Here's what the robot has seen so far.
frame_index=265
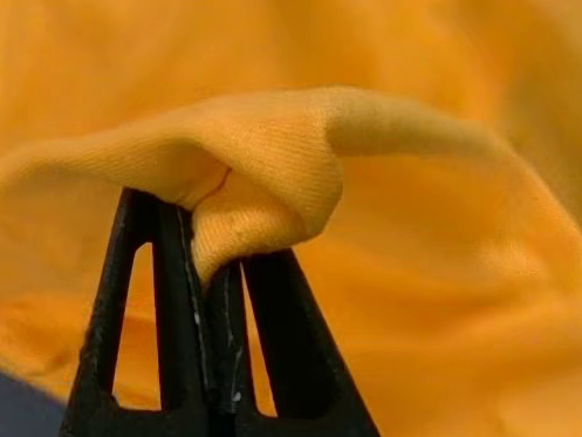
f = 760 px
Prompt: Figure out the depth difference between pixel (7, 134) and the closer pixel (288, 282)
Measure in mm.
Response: around 117 mm

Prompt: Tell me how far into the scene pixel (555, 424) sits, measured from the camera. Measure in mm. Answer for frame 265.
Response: around 166 mm

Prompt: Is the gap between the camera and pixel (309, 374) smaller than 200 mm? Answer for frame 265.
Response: yes

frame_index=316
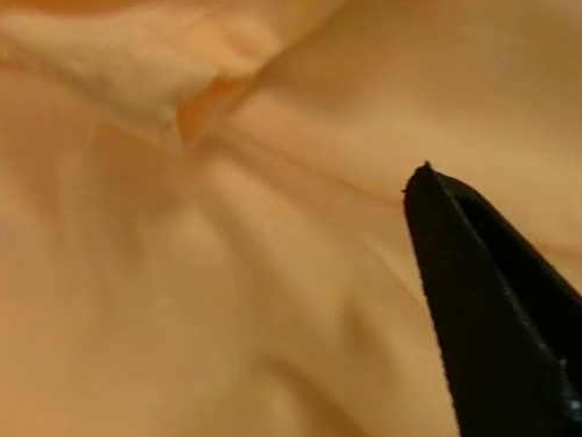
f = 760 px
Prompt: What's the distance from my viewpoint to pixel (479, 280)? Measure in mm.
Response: around 108 mm

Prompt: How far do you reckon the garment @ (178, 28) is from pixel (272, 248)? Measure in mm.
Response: around 46 mm

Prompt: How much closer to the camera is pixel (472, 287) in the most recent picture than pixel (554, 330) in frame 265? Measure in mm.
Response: 55 mm

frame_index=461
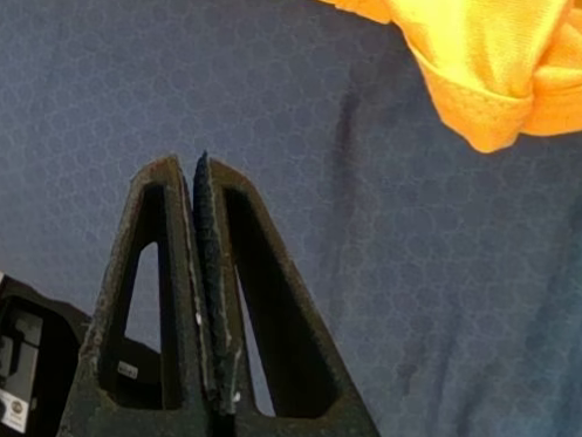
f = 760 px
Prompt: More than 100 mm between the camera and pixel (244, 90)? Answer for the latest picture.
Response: yes

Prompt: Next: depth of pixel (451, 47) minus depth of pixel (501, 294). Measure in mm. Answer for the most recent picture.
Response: around -49 mm

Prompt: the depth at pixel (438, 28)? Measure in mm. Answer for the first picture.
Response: around 183 mm

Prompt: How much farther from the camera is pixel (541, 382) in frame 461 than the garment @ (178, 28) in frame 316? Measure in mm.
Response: 88 mm

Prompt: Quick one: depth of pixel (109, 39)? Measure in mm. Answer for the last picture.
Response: around 251 mm

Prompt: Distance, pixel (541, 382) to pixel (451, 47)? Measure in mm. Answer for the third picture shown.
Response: around 103 mm

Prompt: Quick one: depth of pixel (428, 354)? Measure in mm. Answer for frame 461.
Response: around 238 mm

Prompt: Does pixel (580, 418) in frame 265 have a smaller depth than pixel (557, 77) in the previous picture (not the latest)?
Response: no

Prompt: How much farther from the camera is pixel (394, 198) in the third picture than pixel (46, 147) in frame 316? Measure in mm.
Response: 78 mm

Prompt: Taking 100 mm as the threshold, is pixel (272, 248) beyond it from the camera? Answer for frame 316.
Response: yes

